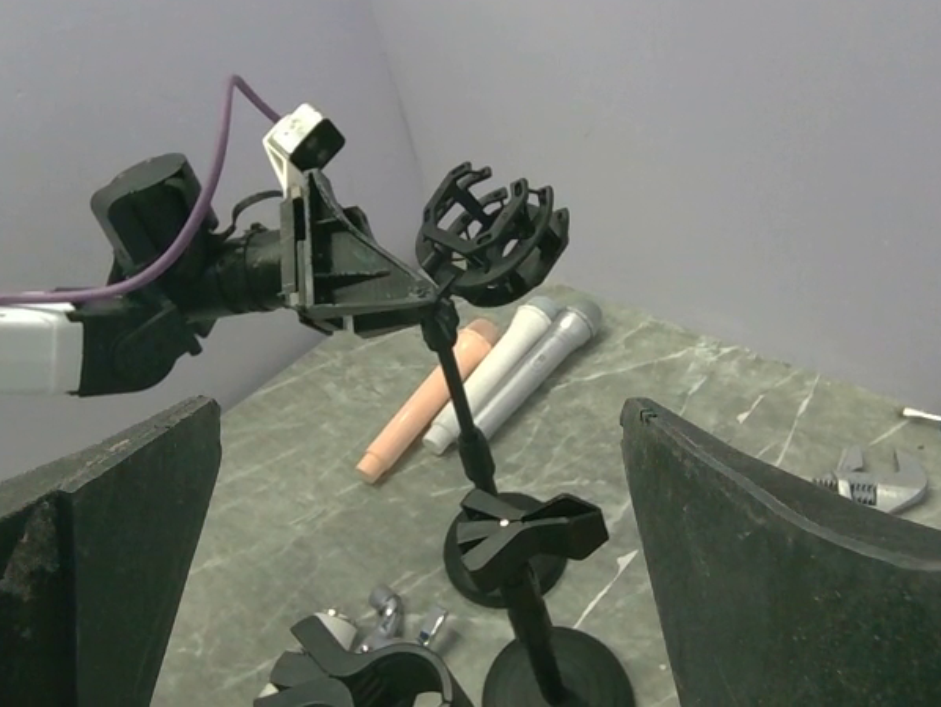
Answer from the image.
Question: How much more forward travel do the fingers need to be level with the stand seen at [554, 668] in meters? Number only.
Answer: 0.035

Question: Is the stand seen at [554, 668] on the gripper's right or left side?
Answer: right

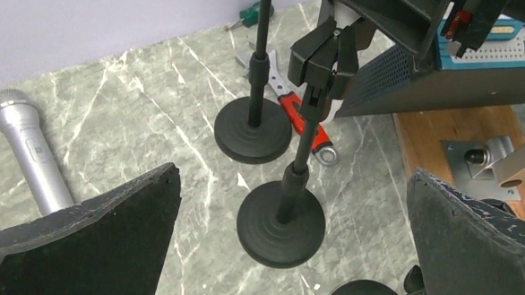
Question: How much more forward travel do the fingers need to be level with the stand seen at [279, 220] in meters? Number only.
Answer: 0.127

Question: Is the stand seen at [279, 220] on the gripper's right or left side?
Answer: left

